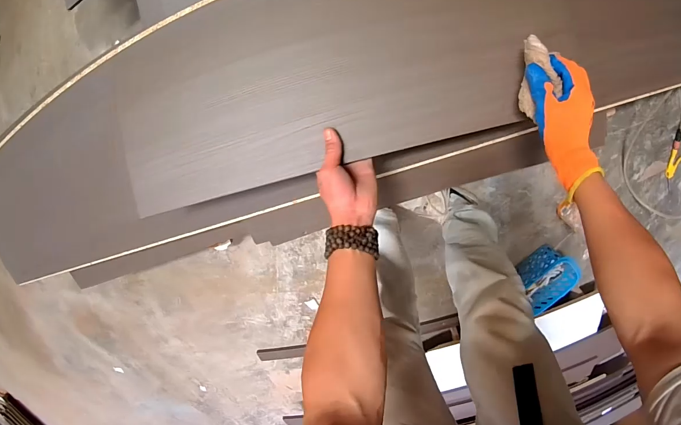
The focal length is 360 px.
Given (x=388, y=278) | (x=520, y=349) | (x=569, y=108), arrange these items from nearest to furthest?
(x=569, y=108), (x=520, y=349), (x=388, y=278)

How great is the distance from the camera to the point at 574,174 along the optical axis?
1.245 ft

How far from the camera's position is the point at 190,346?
1290 millimetres

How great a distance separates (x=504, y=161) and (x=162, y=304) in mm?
1176

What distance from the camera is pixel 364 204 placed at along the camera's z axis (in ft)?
1.537

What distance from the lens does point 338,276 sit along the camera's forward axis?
1.406 ft

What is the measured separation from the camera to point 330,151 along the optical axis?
19.31 inches

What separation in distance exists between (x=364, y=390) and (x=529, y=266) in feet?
2.998

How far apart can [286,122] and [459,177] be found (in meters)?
0.360

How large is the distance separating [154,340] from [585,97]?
1.569m

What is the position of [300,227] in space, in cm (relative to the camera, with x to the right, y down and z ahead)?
(-8.3, 3.1, 73.6)

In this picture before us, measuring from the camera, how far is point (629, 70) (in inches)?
20.51

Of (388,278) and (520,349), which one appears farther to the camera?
(388,278)

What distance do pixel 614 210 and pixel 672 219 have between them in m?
1.309

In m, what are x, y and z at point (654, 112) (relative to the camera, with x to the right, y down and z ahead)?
(1.035, -0.310, 0.803)

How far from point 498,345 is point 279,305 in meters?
0.807

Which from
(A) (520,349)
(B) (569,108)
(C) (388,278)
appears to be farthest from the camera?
(C) (388,278)

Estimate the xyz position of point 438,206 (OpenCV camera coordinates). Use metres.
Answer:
(0.249, -0.014, 0.885)

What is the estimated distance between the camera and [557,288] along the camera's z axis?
3.474ft

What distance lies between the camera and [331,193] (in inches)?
18.50

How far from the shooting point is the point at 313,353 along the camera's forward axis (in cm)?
38.9
